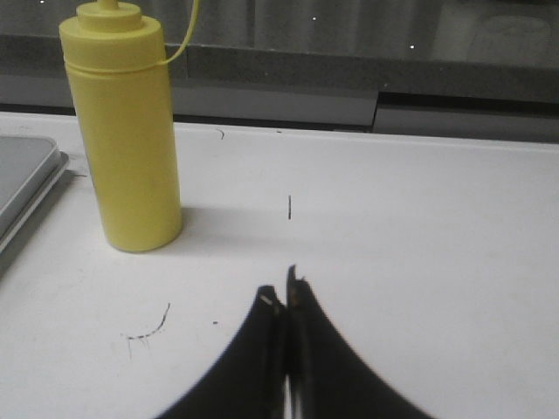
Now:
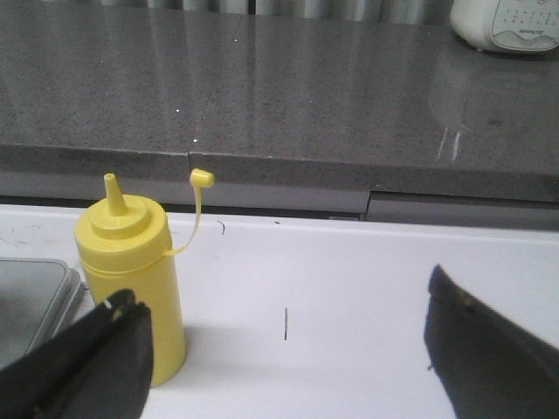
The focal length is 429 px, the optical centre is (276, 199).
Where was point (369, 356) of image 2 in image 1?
[380, 233]
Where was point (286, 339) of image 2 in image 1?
[290, 219]
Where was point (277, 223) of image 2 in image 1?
[279, 132]
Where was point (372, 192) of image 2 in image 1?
[380, 95]
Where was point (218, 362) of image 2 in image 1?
[217, 235]
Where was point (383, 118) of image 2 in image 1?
[389, 31]
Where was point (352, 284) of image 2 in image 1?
[360, 178]
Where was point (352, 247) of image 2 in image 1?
[359, 151]
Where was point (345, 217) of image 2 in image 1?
[351, 129]
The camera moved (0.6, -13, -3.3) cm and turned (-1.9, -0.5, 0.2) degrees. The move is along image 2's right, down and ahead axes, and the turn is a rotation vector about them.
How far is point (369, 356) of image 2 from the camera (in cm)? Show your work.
Match in image 1: (380, 233)
Lens distortion: small
Without the rotation = (380, 233) rotated by (1.9, 0.5, -0.2) degrees = (384, 218)
Parallax in y = 218 - 356 = -138 px
Pixels from centre = 218 - 199 = 19 px
Depth = (focal length * move down - pixels from centre * move ahead) / parallax = (429 * (-13) - 19 * (-3.3)) / (-138) = (-5577 - (-62.7)) / (-138) = -5514.3 / (-138) = 40.0 cm
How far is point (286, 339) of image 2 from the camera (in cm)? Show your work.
Match in image 1: (290, 219)
Lens distortion: small
Without the rotation = (290, 219) rotated by (1.9, 0.5, -0.2) degrees = (294, 205)
Parallax in y = 205 - 339 = -134 px
Pixels from centre = 205 - 199 = 6 px
Depth = (focal length * move down - pixels from centre * move ahead) / parallax = (429 * (-13) - 6 * (-3.3)) / (-134) = (-5577 - (-19.8)) / (-134) = -5557.2 / (-134) = 41.5 cm
